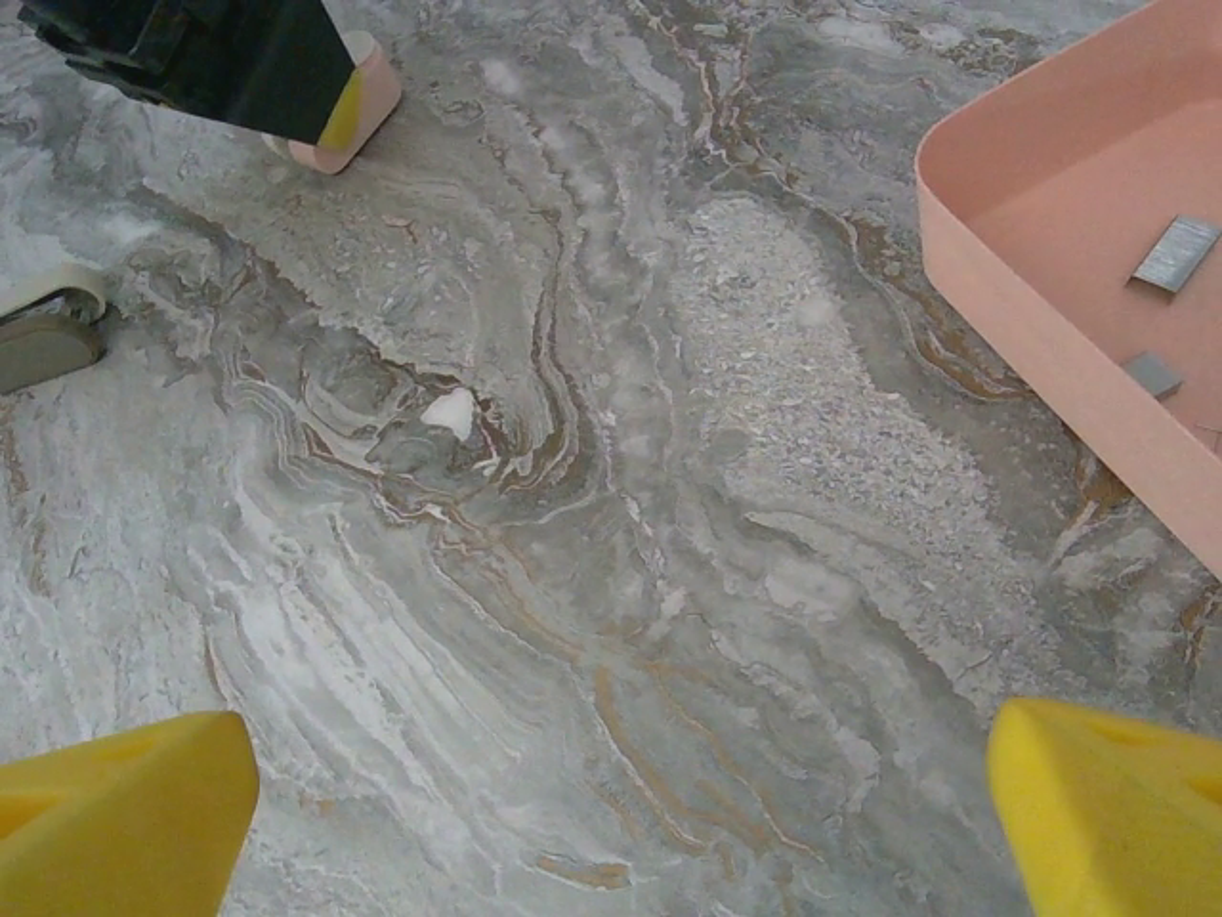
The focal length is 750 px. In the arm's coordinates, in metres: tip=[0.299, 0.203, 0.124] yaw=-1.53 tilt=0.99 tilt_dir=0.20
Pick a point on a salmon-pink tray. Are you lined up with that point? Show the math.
Salmon-pink tray: pixel (1041, 323)
Where the gripper would land if it went straight down: (726, 814)
Gap right in the image ≈ 0.091 m
Gap up in the image ≈ 0.102 m
Image right, in the arm's axes = (cos(yaw), sin(yaw)) = (cos(-1.53), sin(-1.53)) = (0.041, -0.999)
Image up, in the arm's axes = (-sin(yaw), cos(yaw)) = (0.999, 0.041)
Move = gap right * image right + gap up * image up = 0.091 * (0.041, -0.999) + 0.102 * (0.999, 0.041) = (0.106, -0.087) m
Target = tip + move = (0.299, 0.203) + (0.106, -0.087) = (0.405, 0.116) m
Distance to move = sqrt(0.106^2 + (-0.087)^2) = 0.137 m
Lined up (within 0.02 m)? 0.137 >= 0.02, so no
